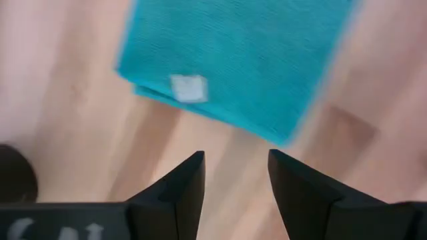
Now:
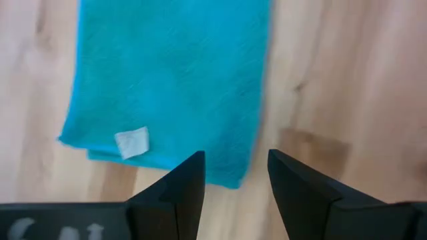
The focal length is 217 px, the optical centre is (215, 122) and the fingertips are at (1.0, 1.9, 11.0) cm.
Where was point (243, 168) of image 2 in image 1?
[292, 128]
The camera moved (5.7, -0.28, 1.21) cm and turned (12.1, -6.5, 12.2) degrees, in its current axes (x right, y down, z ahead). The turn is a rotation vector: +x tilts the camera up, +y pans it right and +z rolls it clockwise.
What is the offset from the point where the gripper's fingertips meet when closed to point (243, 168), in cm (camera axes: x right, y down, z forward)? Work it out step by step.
Same point in image 1: (292, 128)
Lens distortion: small
Without the rotation = (292, 128) rotated by (-12.1, 6.5, -12.2) degrees = (327, 155)
Disparity in x = 327 - 243 = 84 px
Pixels from centre = 327 - 215 = 112 px
Depth = (focal length * move right - pixels from centre * move ahead) / disparity = (217 * 5.7 - 112 * 1.21) / 84 = (1236.9 - 135.52) / 84 = 1101.38 / 84 = 13.1 cm
Right of the camera = (x - centre x) * depth / focal length = (243 - 215) * 13.1 / 217 = 1.7 cm
Down from the camera = (y - centre y) * depth / focal length = (168 - 122) * 13.1 / 217 = 2.8 cm
From the fingertips = (right, down, depth) - fingertips = (1.7, 2.8, 13.1) - (1.0, 1.9, 11.0) = (0.7, 0.9, 2.1) cm
If I closed now, would that point be between the fingertips? no
